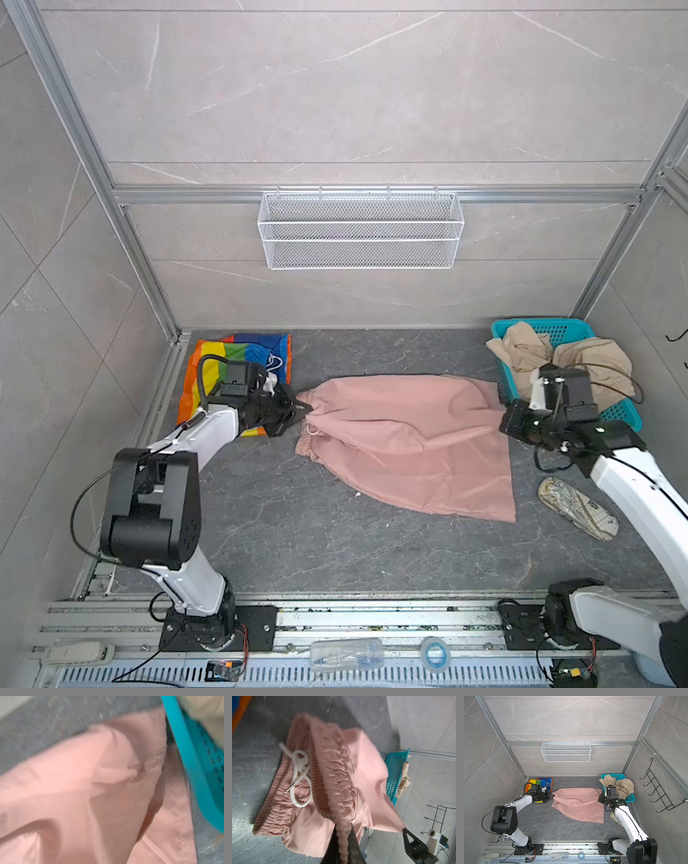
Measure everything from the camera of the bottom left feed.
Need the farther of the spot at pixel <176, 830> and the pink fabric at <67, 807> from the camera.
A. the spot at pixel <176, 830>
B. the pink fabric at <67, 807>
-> B. the pink fabric at <67, 807>
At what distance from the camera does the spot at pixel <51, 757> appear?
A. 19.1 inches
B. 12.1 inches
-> B. 12.1 inches
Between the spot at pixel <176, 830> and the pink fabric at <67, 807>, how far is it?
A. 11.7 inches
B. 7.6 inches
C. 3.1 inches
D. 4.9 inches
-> B. 7.6 inches
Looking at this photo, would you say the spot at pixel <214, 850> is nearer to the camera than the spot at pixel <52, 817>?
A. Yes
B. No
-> A. Yes
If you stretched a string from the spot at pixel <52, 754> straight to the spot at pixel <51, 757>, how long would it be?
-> 0.2 inches.
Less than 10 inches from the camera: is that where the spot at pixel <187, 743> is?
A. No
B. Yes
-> B. Yes
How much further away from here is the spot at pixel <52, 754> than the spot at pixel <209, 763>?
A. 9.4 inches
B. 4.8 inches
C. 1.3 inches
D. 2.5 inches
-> D. 2.5 inches
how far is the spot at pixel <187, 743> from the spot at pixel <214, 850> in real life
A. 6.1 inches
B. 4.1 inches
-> A. 6.1 inches
